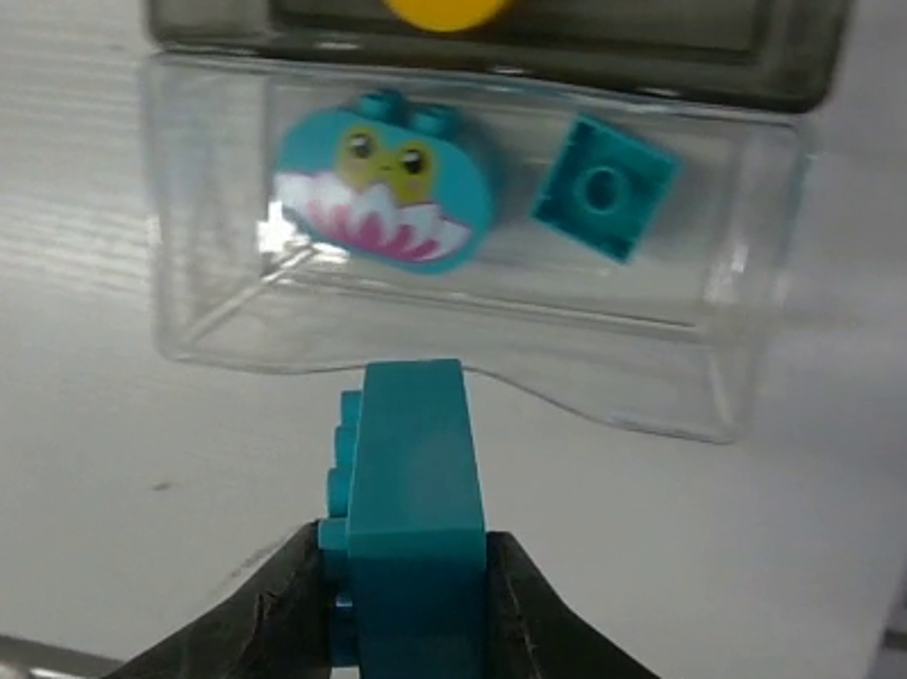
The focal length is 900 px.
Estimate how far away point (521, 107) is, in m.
0.26
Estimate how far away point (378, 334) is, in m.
0.31
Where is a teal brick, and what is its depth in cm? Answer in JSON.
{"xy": [423, 471], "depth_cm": 13.8}
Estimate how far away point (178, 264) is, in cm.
31.3
